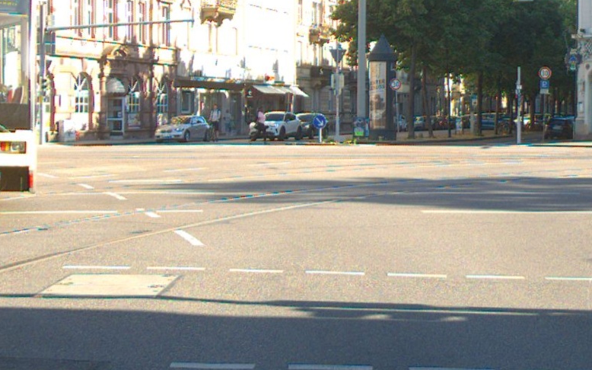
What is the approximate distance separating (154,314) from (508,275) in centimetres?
358

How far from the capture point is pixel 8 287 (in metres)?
9.67

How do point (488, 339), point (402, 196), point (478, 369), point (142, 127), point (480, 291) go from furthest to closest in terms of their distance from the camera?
1. point (142, 127)
2. point (402, 196)
3. point (480, 291)
4. point (488, 339)
5. point (478, 369)

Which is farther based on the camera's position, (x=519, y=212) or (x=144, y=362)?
(x=519, y=212)

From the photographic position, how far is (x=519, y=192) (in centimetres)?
2002

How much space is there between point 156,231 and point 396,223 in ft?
10.0

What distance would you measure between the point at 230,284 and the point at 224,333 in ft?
6.57

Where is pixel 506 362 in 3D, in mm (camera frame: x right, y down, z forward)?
(1251, 1003, 7327)

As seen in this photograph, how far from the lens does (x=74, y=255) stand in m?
11.8

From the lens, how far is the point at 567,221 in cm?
1555

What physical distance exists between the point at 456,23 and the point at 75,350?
62272mm

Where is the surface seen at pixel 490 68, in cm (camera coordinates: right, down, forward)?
(1257, -720, 7865)

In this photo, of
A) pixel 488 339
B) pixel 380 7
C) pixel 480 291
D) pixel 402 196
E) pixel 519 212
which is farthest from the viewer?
pixel 380 7

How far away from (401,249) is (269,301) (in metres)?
3.60

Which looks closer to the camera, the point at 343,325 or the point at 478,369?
the point at 478,369

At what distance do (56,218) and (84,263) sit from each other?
14.5 ft

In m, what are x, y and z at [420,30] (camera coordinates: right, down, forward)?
(7.00, -8.26, 68.54)

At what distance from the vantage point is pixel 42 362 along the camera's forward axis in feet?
23.1

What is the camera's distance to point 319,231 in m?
14.0

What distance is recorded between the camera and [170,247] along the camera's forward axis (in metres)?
12.4

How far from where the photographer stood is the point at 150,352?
7.39 metres

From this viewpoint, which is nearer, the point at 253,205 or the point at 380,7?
the point at 253,205

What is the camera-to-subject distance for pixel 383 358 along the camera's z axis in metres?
7.39
